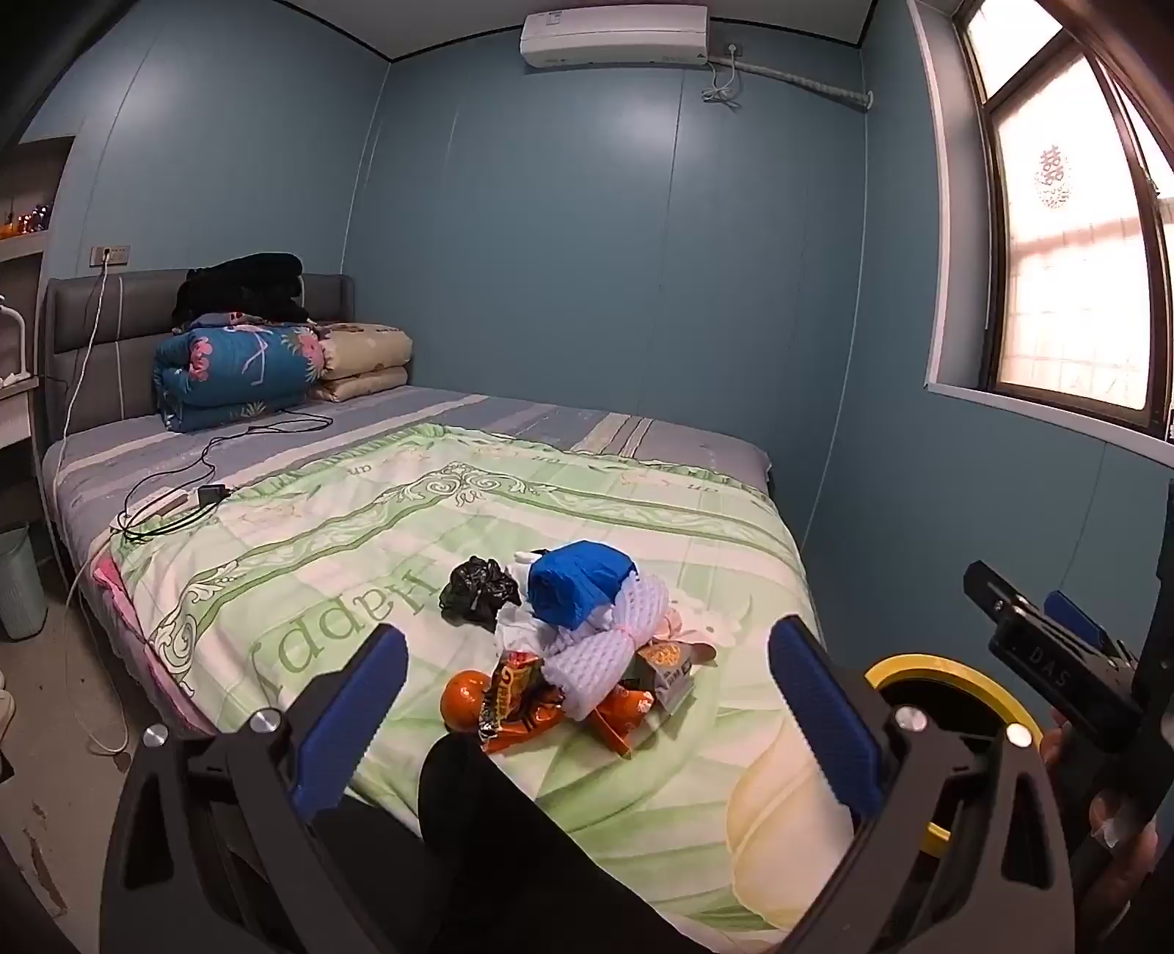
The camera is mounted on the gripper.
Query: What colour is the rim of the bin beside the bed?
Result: Yellow
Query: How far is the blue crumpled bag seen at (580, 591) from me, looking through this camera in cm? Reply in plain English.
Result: The z-distance from the camera to the blue crumpled bag seen at (580, 591) is 36.1cm.
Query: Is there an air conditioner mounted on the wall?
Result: Yes
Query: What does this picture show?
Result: A bedroom seen past a gripper's jaws, with a pile of crumpled wrappers and bags on a bed and folded bedding by the headboard.
